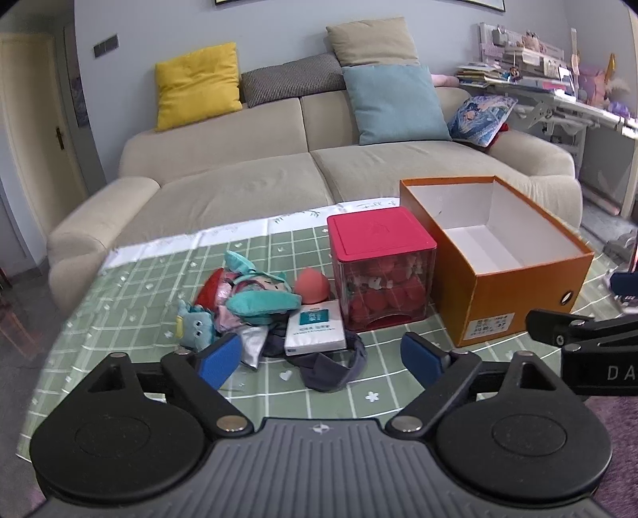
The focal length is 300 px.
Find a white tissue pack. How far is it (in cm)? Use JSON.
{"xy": [315, 329], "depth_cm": 36.0}
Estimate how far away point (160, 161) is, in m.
1.188
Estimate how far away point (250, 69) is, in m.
1.211
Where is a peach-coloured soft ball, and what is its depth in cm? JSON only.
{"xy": [313, 283], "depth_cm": 41.3}
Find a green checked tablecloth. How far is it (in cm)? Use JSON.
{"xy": [132, 287], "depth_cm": 53.2}
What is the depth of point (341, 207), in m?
0.709
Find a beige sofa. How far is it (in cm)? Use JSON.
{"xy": [247, 187], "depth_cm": 87.6}
